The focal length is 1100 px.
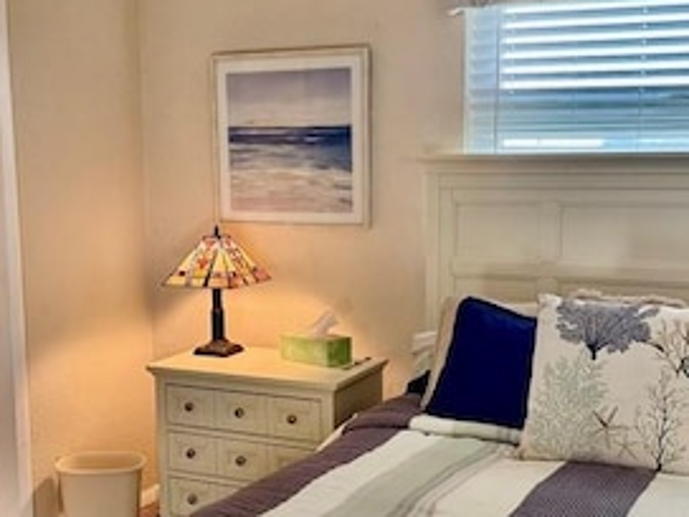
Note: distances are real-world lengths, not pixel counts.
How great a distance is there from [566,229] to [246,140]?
1256 mm

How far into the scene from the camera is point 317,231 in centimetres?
412

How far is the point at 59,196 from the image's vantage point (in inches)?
154

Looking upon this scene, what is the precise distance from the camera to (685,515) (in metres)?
2.44

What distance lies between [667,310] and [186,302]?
2.07m

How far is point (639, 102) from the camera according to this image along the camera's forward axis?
3.65 meters

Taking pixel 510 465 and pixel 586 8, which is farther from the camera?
pixel 586 8

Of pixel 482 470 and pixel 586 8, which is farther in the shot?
pixel 586 8

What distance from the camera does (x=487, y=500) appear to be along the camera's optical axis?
8.24 ft

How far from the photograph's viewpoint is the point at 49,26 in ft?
12.7

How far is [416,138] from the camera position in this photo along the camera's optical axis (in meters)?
3.92

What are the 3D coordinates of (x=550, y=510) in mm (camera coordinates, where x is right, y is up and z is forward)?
(453, -559, 2456)

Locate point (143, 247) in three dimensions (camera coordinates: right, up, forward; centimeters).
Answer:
(-82, 5, 442)

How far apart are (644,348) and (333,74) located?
1.66 meters

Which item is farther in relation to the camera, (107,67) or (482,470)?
(107,67)

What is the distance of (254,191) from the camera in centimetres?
420

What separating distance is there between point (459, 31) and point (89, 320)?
1.70 m

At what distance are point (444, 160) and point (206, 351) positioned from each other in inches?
42.7

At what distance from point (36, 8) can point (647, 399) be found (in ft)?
7.88

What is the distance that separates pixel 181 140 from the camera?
433 cm

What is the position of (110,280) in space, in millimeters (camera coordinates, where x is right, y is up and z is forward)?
(-911, -84, 4218)
